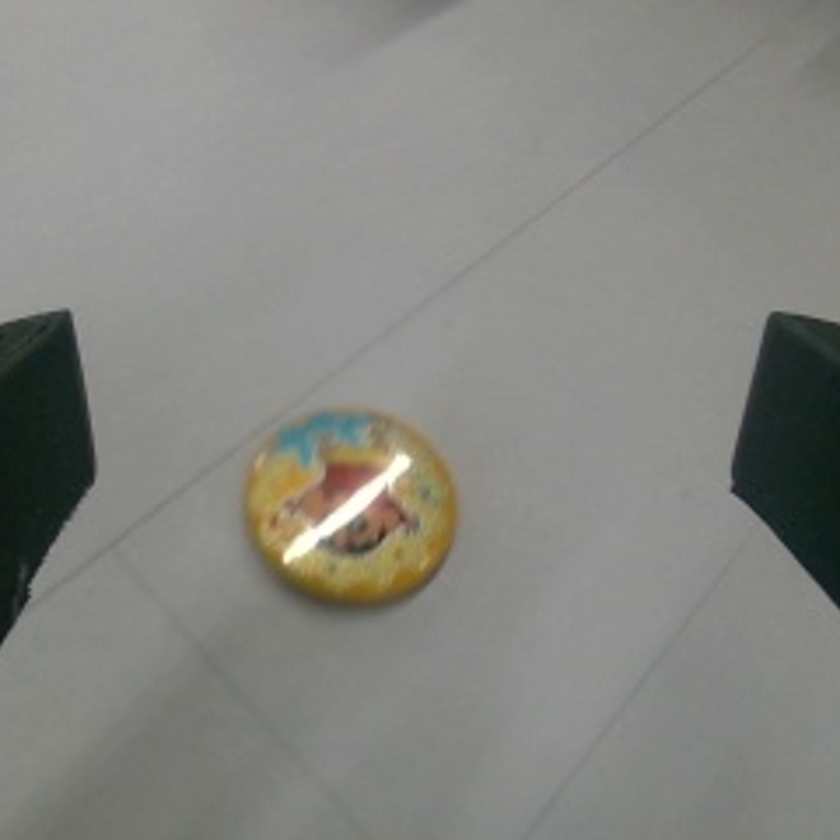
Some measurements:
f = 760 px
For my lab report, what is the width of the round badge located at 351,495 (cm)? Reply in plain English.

Somewhere near 4.2 cm.

